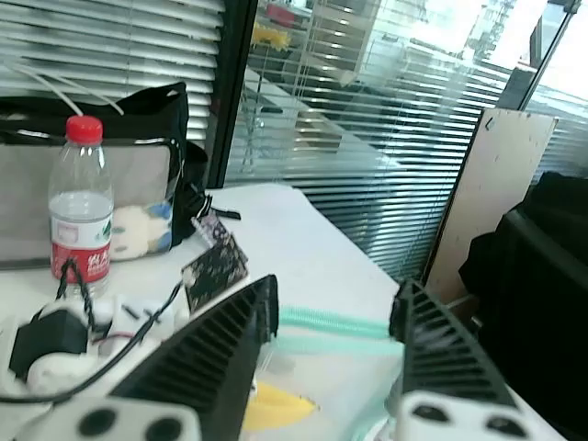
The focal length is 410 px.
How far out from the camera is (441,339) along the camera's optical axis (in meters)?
0.099

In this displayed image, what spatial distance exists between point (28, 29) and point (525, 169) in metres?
1.366

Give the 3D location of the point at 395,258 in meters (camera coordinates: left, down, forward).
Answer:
(-0.302, 0.124, 1.350)

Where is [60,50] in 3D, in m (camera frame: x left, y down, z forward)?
(0.355, -0.250, 0.607)

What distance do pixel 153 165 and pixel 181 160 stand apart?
0.038 m

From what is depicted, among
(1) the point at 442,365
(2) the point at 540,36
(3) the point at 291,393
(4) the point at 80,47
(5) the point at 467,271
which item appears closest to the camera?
(1) the point at 442,365

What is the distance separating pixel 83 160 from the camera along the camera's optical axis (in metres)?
0.416

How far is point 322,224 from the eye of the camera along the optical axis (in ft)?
2.653

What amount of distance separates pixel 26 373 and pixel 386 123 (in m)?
0.966

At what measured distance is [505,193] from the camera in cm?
135.2

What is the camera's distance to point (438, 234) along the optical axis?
4.091 feet

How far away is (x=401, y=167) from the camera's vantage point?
1.154 m

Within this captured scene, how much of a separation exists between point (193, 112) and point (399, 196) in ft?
2.204

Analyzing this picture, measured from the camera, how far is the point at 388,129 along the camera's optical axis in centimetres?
105.7

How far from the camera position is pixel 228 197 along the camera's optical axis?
0.812 m

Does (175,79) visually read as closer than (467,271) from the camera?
Yes

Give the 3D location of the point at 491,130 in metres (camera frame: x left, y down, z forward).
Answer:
(-0.517, -0.247, 1.143)

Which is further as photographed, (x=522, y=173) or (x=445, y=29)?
(x=522, y=173)

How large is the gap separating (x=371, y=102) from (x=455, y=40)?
0.267m

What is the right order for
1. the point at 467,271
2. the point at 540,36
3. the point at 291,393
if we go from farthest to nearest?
the point at 540,36 > the point at 467,271 > the point at 291,393

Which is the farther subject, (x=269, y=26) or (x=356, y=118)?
(x=356, y=118)

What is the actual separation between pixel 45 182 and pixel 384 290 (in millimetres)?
492

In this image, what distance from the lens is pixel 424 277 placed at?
1306 millimetres
